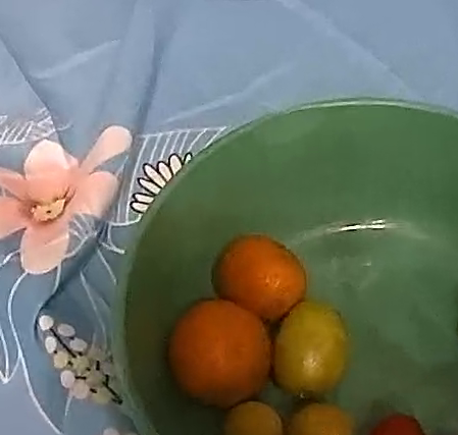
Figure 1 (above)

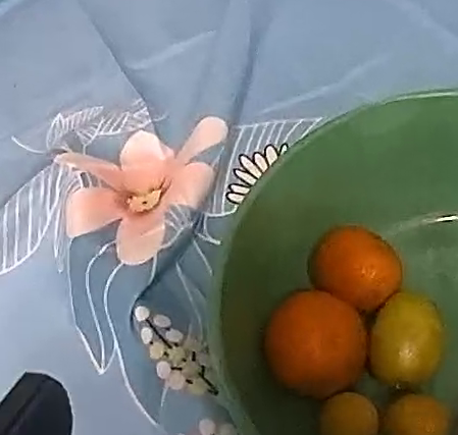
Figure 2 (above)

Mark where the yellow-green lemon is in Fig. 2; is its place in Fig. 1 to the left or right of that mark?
left
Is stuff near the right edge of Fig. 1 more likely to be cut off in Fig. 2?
yes
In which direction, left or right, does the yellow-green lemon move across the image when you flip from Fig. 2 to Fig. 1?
left
